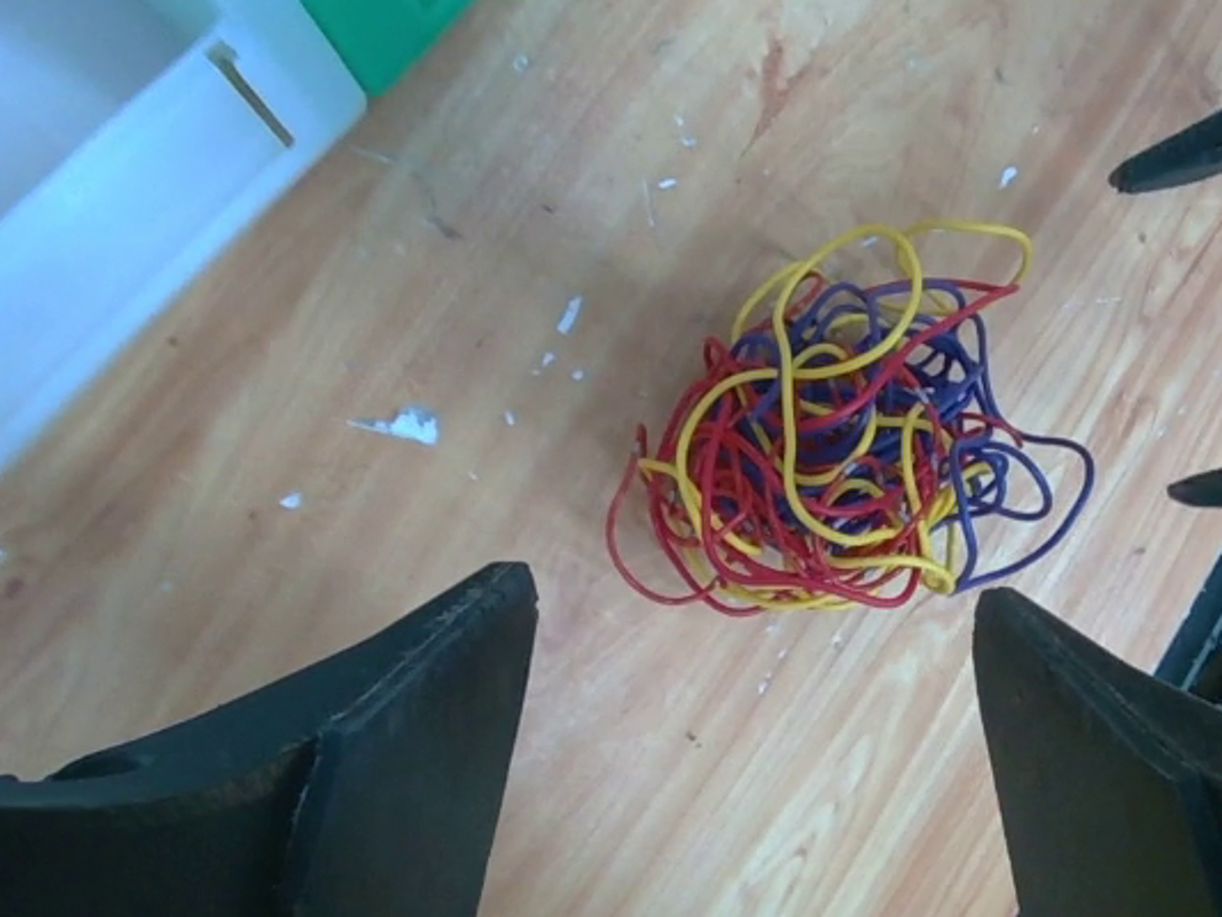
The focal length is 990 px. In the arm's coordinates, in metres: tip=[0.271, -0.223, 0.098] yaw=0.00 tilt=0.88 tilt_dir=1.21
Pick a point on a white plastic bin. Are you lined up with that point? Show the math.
White plastic bin: at (60, 85)
Where the gripper would land if it went straight down: (605, 525)
Error right in the image ≈ -0.104 m
Error up in the image ≈ 0.084 m
Image right, in the arm's axes = (cos(yaw), sin(yaw)) = (cos(0.00), sin(0.00)) = (1.000, 0.000)
Image up, in the arm's axes = (-sin(yaw), cos(yaw)) = (0.000, 1.000)
Move = error right × image right + error up × image up = -0.104 × (1.000, 0.000) + 0.084 × (0.000, 1.000) = (-0.104, 0.084) m
Target = tip + move = (0.271, -0.223) + (-0.104, 0.084) = (0.167, -0.139) m
Length of the move = √((-0.104)² + 0.084²) = 0.134 m
Lined up (within 0.02 m)? 0.134 ≥ 0.02, so no
